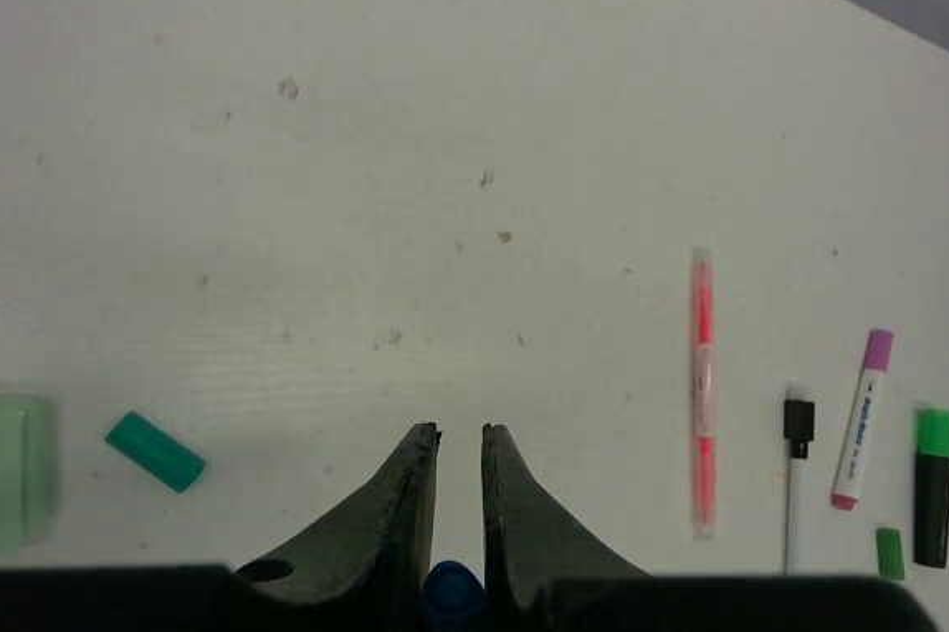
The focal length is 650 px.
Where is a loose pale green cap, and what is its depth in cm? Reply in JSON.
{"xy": [2, 470], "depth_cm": 18.8}
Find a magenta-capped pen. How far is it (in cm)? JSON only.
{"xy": [860, 440], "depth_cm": 39.7}
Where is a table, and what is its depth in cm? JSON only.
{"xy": [462, 126], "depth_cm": 28.9}
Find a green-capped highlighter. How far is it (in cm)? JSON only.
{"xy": [934, 465], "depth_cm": 42.8}
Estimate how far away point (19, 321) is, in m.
0.202
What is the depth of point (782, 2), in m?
0.416
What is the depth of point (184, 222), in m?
0.229
